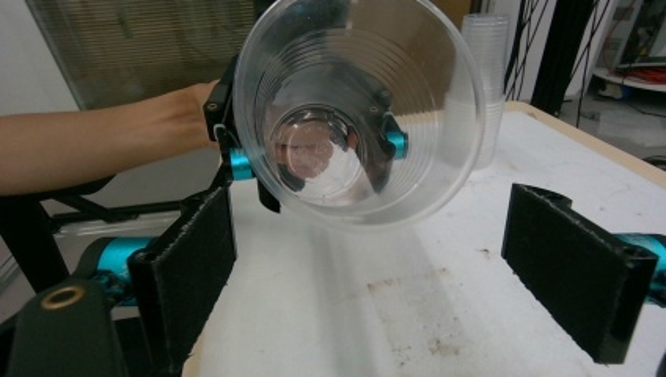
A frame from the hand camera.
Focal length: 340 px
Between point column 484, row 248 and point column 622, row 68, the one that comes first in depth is point column 484, row 248.
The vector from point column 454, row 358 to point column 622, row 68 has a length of 282 centimeters.
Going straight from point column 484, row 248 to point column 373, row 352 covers 15 centimeters.
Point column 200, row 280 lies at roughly 7 centimeters from the camera.
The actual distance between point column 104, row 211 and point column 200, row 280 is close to 174 centimeters.
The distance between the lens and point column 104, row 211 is 151 centimeters.
